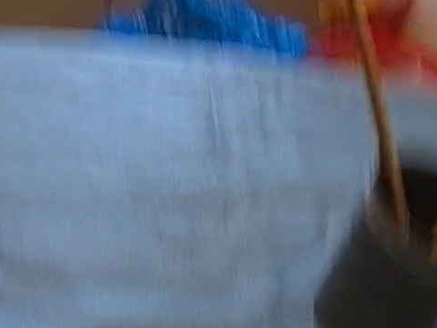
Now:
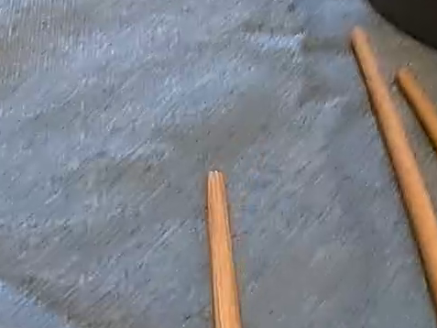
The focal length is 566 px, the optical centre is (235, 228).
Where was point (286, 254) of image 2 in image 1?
out of view
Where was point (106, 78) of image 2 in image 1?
out of view
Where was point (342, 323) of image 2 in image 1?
out of view
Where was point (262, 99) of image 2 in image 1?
out of view
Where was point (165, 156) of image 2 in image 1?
out of view
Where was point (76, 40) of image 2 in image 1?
out of view
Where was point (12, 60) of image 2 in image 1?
out of view
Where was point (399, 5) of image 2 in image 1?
out of view
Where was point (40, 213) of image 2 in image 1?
out of view
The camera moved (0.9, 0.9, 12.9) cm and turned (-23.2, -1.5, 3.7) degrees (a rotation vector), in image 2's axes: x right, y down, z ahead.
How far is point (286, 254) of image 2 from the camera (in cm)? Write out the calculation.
In image 1: out of view, so can't triangulate
Depth by eye ≈ 14.6 cm
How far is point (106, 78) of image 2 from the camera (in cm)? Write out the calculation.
In image 1: out of view, so can't triangulate
Depth by eye ≈ 16.4 cm
